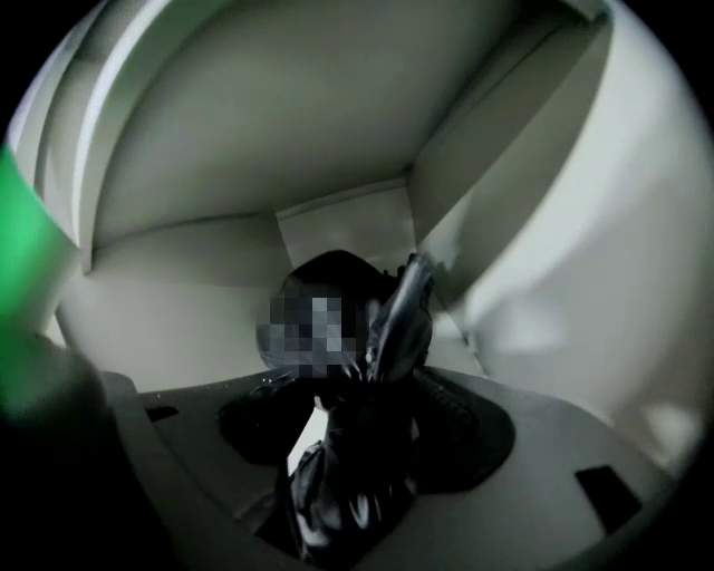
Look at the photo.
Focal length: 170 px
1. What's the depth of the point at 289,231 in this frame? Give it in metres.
0.356 metres
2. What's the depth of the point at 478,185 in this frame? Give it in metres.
0.091 metres
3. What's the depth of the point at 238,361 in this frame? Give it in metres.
0.178 metres
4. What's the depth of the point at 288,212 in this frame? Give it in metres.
0.337 metres
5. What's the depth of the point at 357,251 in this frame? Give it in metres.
0.355 metres
